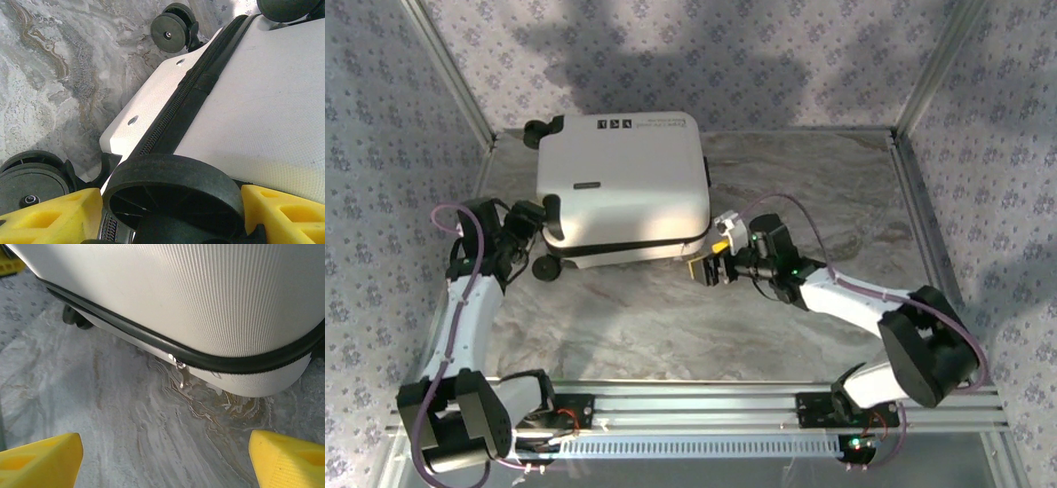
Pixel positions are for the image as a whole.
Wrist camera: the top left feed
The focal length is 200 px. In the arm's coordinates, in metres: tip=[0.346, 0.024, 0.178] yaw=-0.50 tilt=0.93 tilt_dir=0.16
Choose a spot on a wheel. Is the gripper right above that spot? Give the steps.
Wheel: at (172, 188)
Spot straight below the gripper: (167, 197)
Offset right in the picture: about -0.016 m, ignoring height (the point only appears right of the landing spot because of the viewpoint)
Offset up in the picture: about 0.010 m
Picture right, in the arm's axes = (cos(yaw), sin(yaw)) = (cos(-0.50), sin(-0.50)) = (0.878, -0.479)
Picture up, in the arm's axes = (-sin(yaw), cos(yaw)) = (0.479, 0.878)
Move = offset right * picture right + offset up * picture up = -0.016 * (0.878, -0.479) + 0.010 * (0.479, 0.878) = (-0.009, 0.016) m
Goal = tip + move = (0.346, 0.024) + (-0.009, 0.016) = (0.337, 0.040) m
Length of the move = sqrt((-0.009)^2 + 0.016^2) = 0.018 m
Lined up (within 0.02 m)? 0.018 < 0.02, so yes
